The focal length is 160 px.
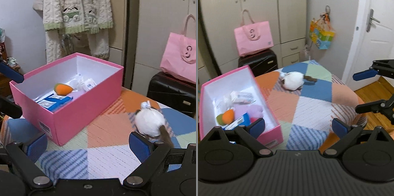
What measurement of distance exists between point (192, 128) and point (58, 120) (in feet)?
1.266

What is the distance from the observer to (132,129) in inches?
16.25

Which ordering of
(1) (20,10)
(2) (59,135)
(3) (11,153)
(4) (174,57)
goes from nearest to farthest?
(3) (11,153) → (2) (59,135) → (4) (174,57) → (1) (20,10)

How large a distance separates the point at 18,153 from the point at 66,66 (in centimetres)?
50.8

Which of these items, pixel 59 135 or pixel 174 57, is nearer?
pixel 59 135

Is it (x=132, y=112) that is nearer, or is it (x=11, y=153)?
(x=11, y=153)

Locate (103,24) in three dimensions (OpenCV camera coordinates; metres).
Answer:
(0.052, -0.566, 1.127)

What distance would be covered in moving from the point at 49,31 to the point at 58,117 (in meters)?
0.883

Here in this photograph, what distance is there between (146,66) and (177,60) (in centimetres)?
31.3

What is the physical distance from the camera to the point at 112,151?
35.4 cm

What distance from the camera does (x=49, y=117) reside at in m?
0.307

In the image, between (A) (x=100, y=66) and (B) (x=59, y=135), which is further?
(A) (x=100, y=66)

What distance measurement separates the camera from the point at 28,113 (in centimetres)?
38.8

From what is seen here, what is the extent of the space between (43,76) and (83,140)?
0.247 meters

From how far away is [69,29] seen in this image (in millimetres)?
1007

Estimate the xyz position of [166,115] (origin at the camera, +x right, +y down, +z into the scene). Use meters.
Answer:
(0.216, 0.053, 0.461)

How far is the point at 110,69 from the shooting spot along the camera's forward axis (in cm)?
51.1

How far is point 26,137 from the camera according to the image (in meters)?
0.373

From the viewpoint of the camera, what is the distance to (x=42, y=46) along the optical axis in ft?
5.205

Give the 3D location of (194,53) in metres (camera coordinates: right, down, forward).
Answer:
(0.586, -0.269, 0.797)

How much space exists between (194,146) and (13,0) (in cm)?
164.3

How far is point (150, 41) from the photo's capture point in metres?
1.031

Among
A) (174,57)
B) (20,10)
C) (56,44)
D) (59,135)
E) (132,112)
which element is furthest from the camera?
(20,10)
